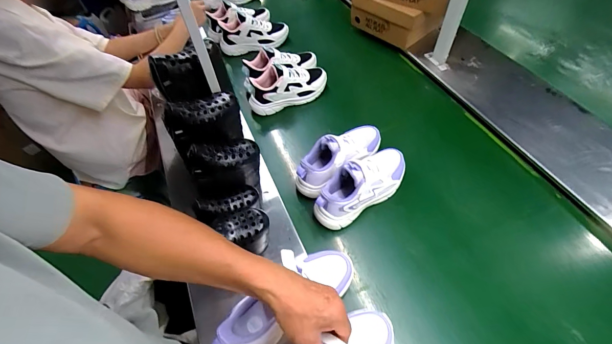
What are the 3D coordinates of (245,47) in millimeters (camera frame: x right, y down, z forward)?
(-213, -436, 1037)

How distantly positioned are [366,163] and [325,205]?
13.9 centimetres

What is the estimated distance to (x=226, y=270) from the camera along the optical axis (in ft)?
1.107

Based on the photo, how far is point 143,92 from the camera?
3.703 ft

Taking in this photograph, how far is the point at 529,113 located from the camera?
0.776m

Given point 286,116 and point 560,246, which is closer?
point 560,246

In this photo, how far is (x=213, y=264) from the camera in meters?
0.335

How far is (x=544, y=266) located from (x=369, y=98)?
0.582 metres

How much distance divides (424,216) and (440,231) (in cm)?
4.5

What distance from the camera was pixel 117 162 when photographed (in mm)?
932

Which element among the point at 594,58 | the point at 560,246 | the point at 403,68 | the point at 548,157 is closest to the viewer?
the point at 560,246

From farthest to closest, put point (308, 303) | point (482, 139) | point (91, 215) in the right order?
point (482, 139) > point (308, 303) > point (91, 215)

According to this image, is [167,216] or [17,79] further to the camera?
[17,79]

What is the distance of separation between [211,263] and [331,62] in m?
0.832

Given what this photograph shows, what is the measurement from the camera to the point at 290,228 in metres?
0.649

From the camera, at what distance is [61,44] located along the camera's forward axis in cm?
72.8

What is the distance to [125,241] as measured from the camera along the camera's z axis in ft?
1.052

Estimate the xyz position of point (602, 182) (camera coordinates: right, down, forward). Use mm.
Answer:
(636, 23, 656)

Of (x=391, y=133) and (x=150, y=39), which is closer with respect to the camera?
(x=391, y=133)

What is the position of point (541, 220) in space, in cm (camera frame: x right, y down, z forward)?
(49.8, 10.3, 64.5)

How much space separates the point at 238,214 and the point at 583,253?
0.663 m

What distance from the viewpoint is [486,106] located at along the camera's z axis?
815 mm

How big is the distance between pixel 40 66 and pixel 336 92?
77.2cm
